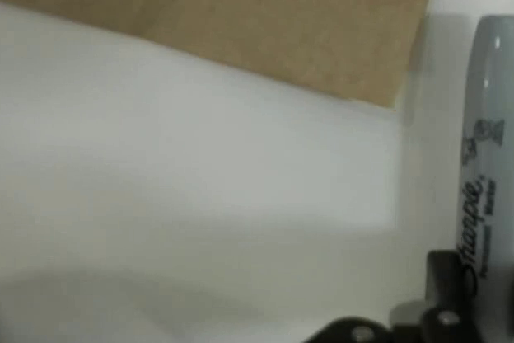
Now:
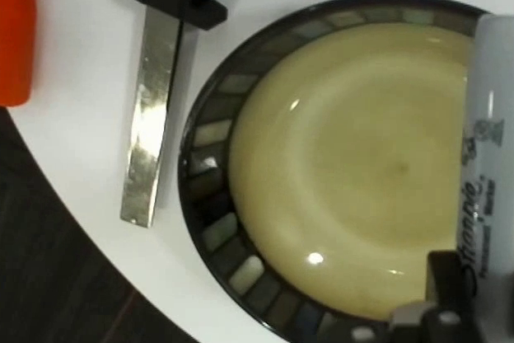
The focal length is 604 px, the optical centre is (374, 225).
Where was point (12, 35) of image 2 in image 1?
out of view
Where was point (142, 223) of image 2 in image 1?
out of view
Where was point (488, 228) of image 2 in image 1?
moved
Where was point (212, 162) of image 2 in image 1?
out of view
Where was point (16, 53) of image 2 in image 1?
out of view
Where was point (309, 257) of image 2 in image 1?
out of view
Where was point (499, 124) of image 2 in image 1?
moved
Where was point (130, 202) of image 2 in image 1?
out of view
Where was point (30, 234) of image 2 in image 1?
out of view
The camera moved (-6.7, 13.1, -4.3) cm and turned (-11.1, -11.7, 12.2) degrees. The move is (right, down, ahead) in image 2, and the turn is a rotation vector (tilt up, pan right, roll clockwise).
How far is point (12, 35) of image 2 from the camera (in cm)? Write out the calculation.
In image 1: out of view, so can't triangulate
Depth ≈ 29.3 cm
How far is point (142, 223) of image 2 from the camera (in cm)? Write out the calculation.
In image 1: out of view, so can't triangulate
Depth ≈ 34.9 cm
